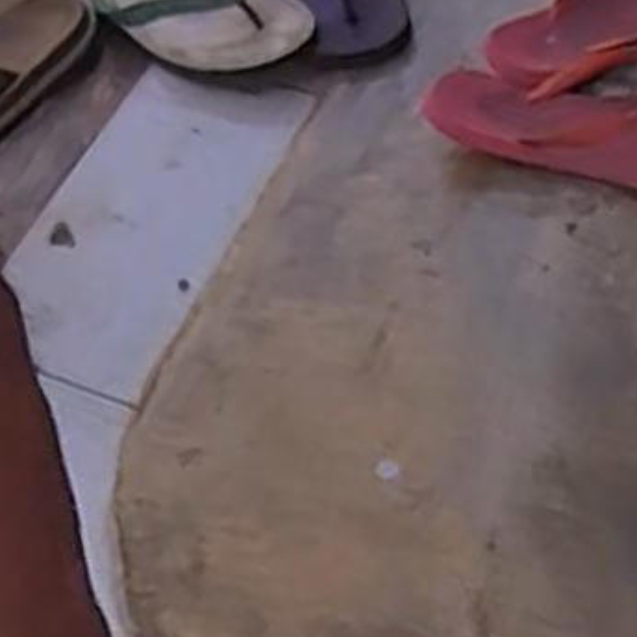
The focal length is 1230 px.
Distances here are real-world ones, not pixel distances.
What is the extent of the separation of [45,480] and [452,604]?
14.35 inches

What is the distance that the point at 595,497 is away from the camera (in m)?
0.625

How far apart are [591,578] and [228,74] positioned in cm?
49.1

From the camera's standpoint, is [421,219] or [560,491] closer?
[560,491]

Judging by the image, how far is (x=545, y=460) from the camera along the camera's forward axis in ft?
2.098

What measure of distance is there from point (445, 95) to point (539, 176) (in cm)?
8.4

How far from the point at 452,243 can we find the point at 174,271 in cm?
19.0

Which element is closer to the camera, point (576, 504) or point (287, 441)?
point (576, 504)

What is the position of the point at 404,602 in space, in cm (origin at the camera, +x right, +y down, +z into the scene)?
(4.1, 13.6, 60.4)

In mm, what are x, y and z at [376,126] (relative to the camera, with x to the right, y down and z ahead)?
(41, -135, 857)

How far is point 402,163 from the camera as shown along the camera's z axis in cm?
82.0

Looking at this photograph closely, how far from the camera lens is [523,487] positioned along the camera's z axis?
2.067 ft

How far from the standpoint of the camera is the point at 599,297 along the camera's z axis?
71.8 cm

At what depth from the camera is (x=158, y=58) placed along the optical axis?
0.930 m

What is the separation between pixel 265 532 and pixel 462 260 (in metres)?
0.207

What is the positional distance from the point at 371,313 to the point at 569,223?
13.3cm

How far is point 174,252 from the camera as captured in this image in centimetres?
83.5

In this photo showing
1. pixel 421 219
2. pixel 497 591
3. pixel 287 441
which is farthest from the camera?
pixel 421 219

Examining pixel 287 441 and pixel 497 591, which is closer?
pixel 497 591

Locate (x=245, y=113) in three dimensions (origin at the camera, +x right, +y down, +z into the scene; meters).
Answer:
(-0.055, -0.154, 0.910)

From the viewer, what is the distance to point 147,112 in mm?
921

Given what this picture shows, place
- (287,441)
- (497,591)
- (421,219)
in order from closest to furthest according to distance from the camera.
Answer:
(497,591), (287,441), (421,219)

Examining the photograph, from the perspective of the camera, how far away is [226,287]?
78.7 cm
